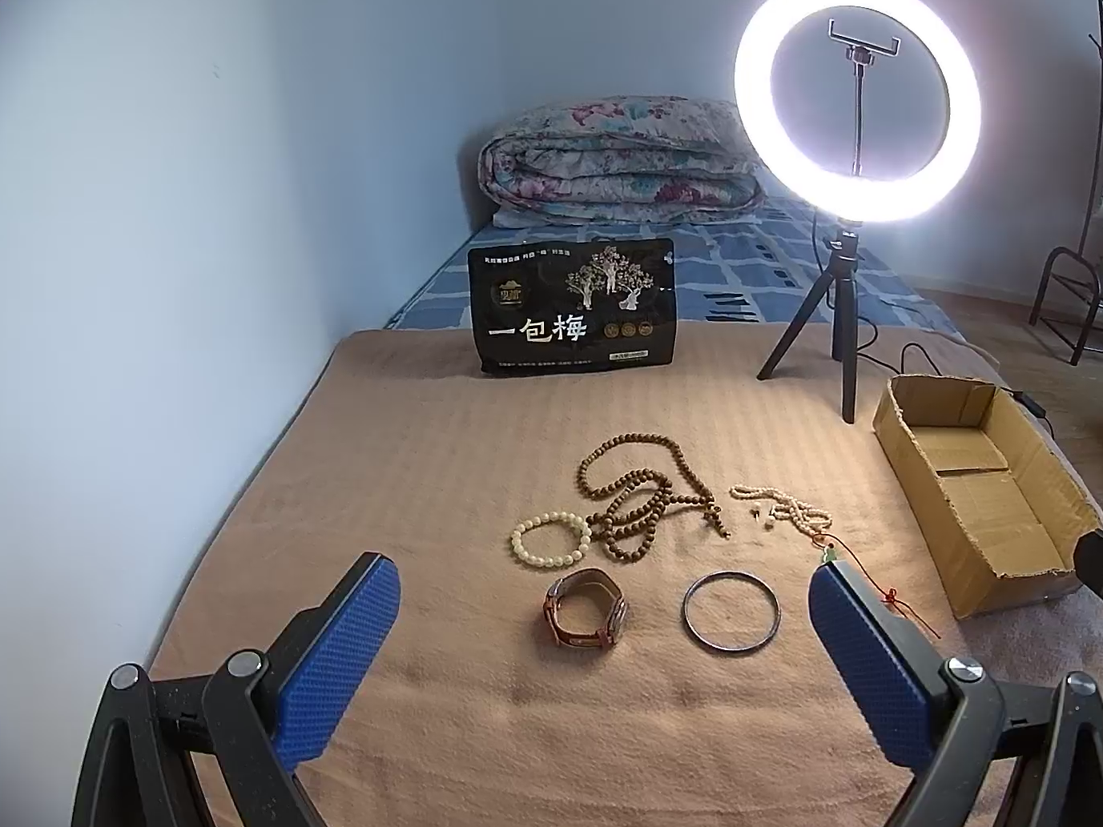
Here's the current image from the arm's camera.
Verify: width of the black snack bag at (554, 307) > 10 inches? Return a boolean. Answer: False
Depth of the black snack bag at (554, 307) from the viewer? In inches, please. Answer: 21.9 inches
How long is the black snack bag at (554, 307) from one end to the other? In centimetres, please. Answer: 23.8 centimetres
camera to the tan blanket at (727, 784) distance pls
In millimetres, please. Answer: 227 millimetres
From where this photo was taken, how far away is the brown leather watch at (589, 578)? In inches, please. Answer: 13.8 inches
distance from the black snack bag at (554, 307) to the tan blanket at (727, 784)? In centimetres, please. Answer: 49.5 centimetres
